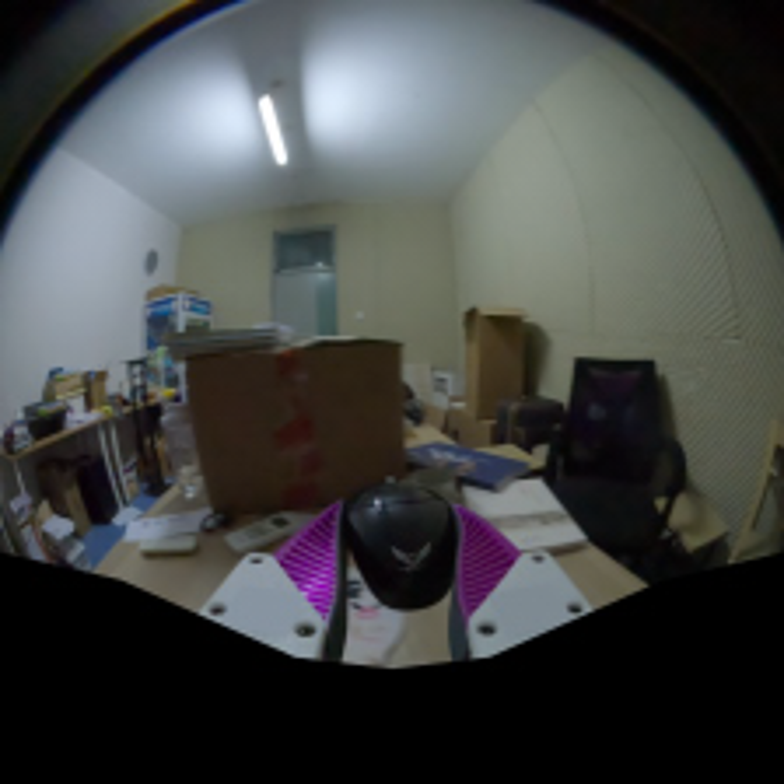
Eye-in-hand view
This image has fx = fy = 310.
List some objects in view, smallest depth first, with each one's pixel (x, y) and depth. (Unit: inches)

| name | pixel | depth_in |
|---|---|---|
| white paper stack | [526, 512] | 18.3 |
| white remote control | [278, 526] | 18.4 |
| brown cardboard box | [320, 421] | 21.7 |
| clear plastic bottle | [176, 421] | 22.0 |
| blue book | [484, 470] | 25.2 |
| black office chair | [614, 467] | 42.1 |
| black bag | [526, 421] | 68.4 |
| brown cardboard box | [495, 337] | 83.3 |
| brown cardboard box | [463, 428] | 95.6 |

